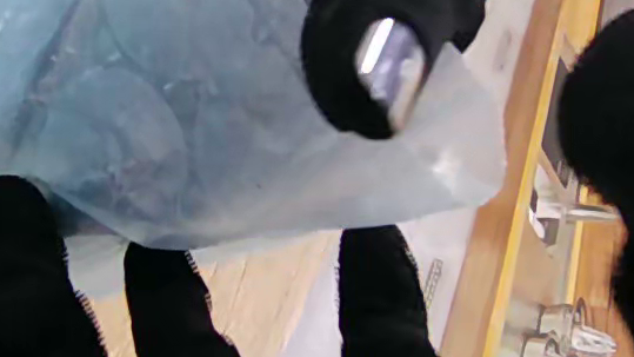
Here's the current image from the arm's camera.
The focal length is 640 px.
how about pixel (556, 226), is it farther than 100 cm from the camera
No
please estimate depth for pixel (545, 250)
61.6 cm
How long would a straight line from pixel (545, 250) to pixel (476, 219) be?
6.7 cm
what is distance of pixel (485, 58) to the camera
83.1 cm
